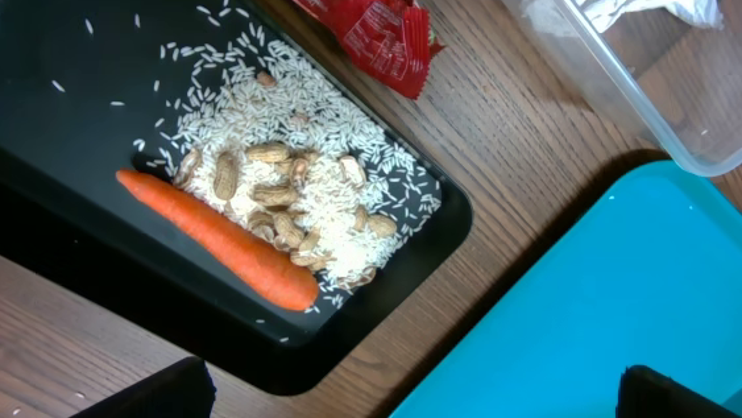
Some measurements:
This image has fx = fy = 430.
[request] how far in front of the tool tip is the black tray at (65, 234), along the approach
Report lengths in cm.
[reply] It's 15.4 cm.
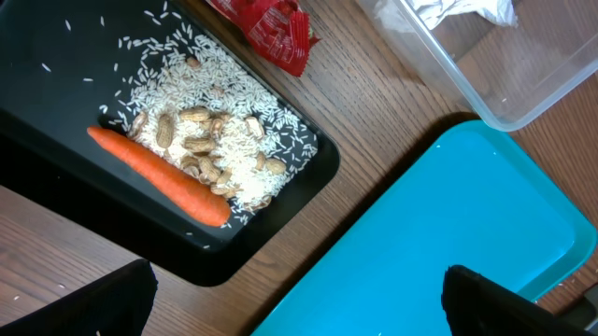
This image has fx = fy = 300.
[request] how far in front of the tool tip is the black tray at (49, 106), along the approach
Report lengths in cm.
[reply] It's 16.4 cm.
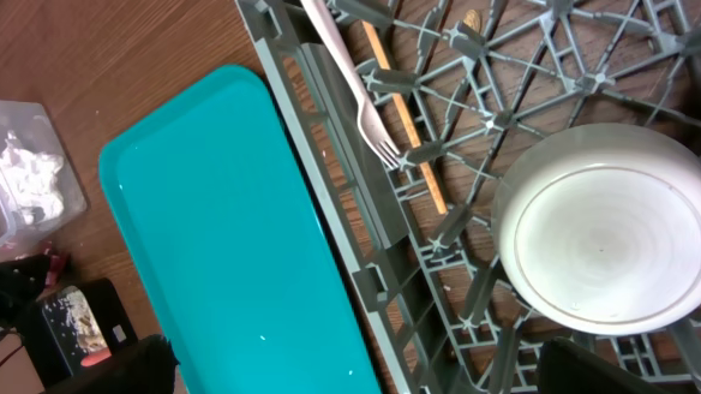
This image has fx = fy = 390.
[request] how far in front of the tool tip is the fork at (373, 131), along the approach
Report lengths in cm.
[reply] It's 23.1 cm.
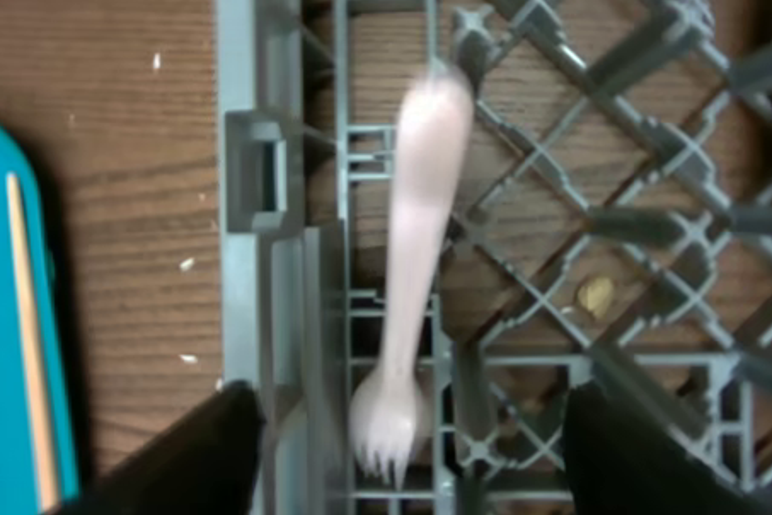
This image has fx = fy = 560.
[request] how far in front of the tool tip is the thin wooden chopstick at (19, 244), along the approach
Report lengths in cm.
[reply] It's 12.4 cm.
